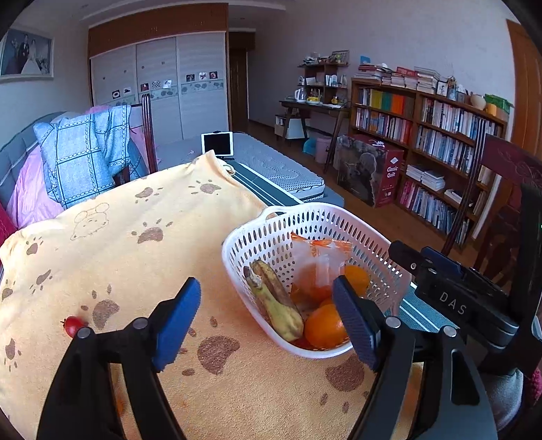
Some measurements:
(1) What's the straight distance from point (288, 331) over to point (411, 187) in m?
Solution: Looks like 2.000 metres.
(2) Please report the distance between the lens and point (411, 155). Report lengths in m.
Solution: Depth: 1.558 metres.
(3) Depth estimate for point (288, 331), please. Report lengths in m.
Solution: About 0.142 metres from the camera.
